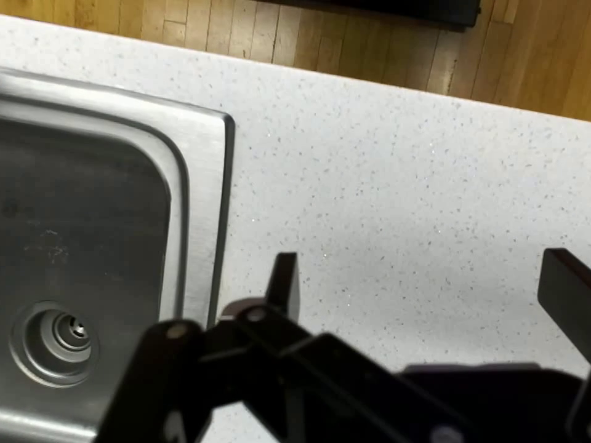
Operator: What is the distance between the camera and the spot at pixel [127, 187]? A rough figure will do.
Robot: about 52 cm
Operator: What is the distance between the camera and the spot at pixel [329, 214]? A rough figure will do.
Robot: about 36 cm
Operator: What is the distance between the camera and the spot at pixel [346, 275]? A rough figure will do.
Robot: about 37 cm
Operator: What is the distance between the camera and the spot at pixel [220, 19]? A rough figure will do.
Robot: about 118 cm
